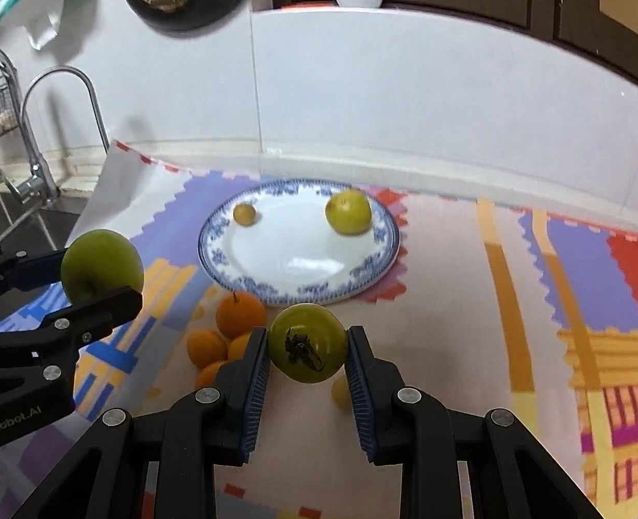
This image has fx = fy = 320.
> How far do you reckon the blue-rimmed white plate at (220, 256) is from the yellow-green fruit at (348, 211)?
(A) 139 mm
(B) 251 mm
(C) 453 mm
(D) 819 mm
A
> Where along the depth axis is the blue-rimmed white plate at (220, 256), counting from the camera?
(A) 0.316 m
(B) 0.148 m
A
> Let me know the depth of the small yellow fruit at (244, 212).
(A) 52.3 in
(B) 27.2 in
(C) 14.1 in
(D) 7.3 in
C
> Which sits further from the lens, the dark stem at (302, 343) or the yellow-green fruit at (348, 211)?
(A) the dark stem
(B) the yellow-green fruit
B
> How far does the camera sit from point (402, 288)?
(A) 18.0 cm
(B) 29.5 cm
B
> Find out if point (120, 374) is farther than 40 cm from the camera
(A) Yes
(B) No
B
